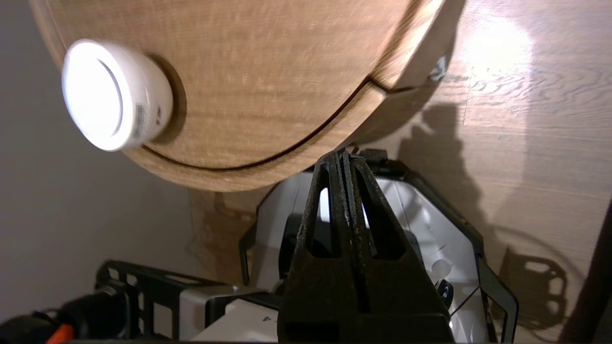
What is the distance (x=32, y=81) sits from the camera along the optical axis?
66.8 centimetres

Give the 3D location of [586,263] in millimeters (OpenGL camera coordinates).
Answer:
(615, -197, -671)

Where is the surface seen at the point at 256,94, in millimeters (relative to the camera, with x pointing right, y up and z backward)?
(-38, 59, -230)

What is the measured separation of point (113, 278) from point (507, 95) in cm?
85.6

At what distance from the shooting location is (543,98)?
2.017 ft

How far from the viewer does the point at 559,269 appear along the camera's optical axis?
0.696m

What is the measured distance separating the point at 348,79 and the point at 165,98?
0.148 meters

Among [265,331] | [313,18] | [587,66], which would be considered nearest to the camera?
[313,18]

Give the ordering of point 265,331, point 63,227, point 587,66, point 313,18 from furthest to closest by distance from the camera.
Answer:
point 63,227
point 587,66
point 265,331
point 313,18

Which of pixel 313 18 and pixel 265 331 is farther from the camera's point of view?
pixel 265 331

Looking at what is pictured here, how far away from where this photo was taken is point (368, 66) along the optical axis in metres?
0.184

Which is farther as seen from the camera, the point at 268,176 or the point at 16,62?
the point at 16,62

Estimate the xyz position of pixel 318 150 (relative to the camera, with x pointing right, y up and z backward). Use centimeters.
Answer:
(0.8, 1.6, -21.6)

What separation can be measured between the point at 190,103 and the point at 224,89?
43 millimetres

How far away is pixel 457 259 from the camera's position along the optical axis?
556 millimetres

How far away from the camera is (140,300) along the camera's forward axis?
53.1 cm

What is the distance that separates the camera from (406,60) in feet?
0.566

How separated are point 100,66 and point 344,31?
0.565 ft

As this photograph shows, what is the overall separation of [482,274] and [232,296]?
1.477ft

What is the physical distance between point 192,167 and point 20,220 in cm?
70.8

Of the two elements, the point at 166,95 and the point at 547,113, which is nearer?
the point at 166,95

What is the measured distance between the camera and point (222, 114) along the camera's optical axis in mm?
251

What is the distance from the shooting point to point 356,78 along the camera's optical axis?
189 mm
